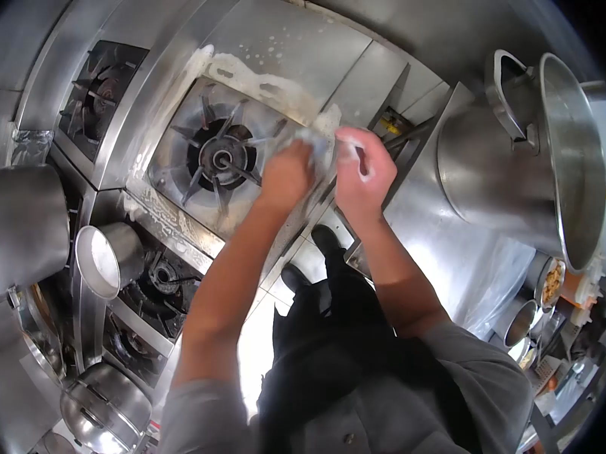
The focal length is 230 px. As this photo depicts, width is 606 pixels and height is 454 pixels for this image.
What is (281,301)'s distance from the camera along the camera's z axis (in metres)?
1.30

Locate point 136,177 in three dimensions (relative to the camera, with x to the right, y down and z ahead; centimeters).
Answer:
(-43.0, -13.4, 48.6)

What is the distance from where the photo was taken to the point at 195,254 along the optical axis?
1.697ft

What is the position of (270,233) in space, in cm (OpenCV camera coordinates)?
(-5.1, 1.0, 36.9)

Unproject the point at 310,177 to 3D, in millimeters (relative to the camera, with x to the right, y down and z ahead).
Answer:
(14, -88, 407)

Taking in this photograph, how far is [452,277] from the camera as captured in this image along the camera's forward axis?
397mm

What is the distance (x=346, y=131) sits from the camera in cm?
24.0

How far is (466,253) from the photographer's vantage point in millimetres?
387

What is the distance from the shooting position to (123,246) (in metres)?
0.45

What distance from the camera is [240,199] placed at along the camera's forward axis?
1.639 ft

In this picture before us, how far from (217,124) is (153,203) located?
257 mm

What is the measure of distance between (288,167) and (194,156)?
30.3 cm

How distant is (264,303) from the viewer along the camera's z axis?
130.0cm

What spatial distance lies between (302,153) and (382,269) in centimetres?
22.4

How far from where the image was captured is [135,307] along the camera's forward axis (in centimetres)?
55.2

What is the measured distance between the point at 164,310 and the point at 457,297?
2.539ft
